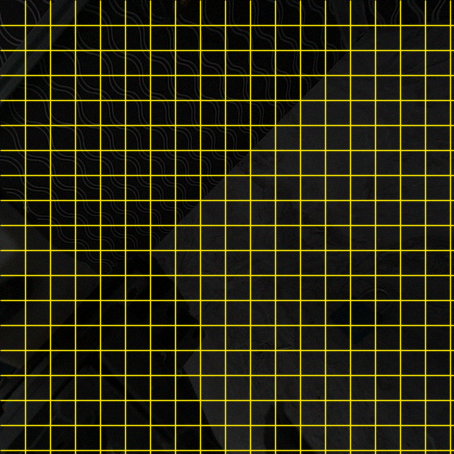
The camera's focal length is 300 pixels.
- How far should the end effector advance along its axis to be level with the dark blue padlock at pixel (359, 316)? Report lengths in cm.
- About 18.7 centimetres along the axis.
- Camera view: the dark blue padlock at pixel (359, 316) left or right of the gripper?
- Right for the dark blue padlock at pixel (359, 316).
